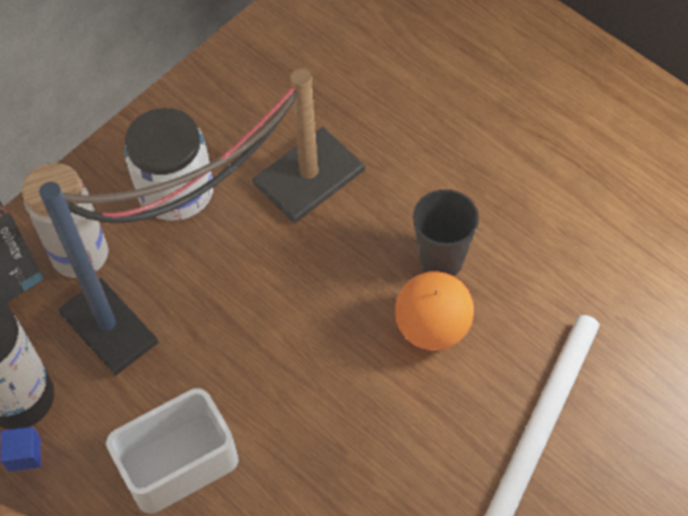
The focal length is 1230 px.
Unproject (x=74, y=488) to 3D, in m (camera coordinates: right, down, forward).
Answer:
(-0.277, 0.237, 1.261)

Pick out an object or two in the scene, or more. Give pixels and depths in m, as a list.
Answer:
- bin (172, 448): 1.277 m

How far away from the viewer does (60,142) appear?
172.5cm

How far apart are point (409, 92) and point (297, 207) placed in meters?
0.217

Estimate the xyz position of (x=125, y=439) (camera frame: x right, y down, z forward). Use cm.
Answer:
(-22.1, 18.4, 124.2)

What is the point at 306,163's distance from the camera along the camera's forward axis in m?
1.395

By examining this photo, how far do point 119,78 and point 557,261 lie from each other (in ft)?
2.322

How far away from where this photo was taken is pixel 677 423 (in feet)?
4.207

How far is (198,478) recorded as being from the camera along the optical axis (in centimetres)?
123.4

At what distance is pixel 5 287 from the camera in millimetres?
1345

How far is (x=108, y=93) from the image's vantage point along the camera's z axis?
1740mm

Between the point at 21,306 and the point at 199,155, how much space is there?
0.260 metres

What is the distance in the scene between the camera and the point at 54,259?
135.0 cm

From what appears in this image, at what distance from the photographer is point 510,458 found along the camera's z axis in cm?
126.7
